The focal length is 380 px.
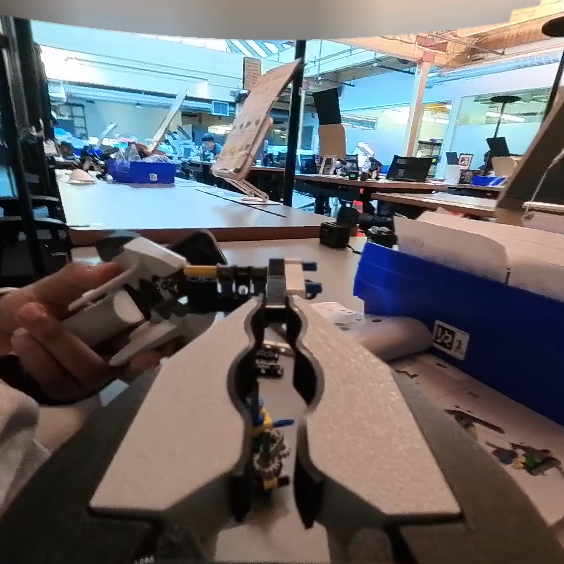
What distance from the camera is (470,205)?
2072mm

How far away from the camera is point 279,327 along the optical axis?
0.429 meters

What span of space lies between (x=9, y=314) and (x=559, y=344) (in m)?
0.400

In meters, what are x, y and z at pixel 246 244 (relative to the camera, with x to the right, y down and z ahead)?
(-0.081, -0.081, 0.902)

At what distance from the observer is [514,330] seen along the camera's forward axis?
0.321 meters

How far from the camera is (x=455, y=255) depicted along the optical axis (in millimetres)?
366

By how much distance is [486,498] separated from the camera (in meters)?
0.062

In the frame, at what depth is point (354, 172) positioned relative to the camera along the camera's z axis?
290.1 cm

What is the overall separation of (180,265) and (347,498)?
141 millimetres

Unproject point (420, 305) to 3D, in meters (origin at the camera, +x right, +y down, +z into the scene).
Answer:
(0.149, 0.028, 0.410)

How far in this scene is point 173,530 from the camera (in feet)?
0.182

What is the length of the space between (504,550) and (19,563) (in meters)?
0.074

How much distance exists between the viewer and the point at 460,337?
0.371m

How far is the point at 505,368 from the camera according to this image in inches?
13.10

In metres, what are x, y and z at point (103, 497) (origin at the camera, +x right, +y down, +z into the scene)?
(-0.031, 0.037, 0.061)

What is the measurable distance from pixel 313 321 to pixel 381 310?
369 millimetres
